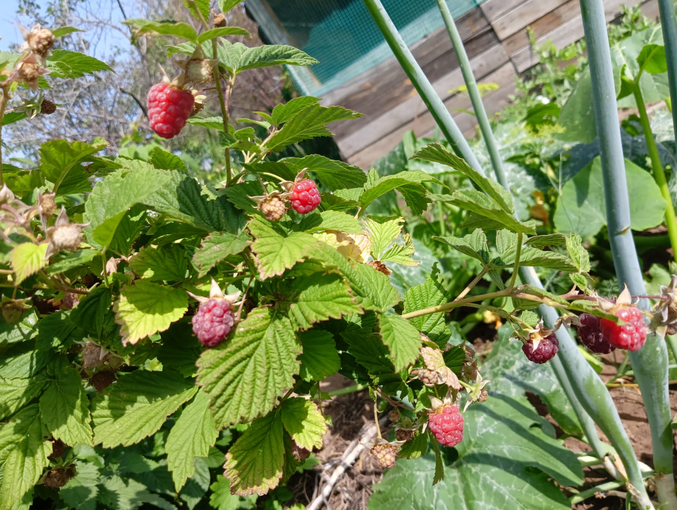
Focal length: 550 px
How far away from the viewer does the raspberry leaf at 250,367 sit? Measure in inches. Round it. 9
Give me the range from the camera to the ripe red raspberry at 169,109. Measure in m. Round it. 0.22
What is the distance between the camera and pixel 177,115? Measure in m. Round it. 0.22
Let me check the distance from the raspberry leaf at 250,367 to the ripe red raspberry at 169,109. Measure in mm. 109
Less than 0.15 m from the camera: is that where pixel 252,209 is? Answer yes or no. No
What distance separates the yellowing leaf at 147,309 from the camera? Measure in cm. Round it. 22
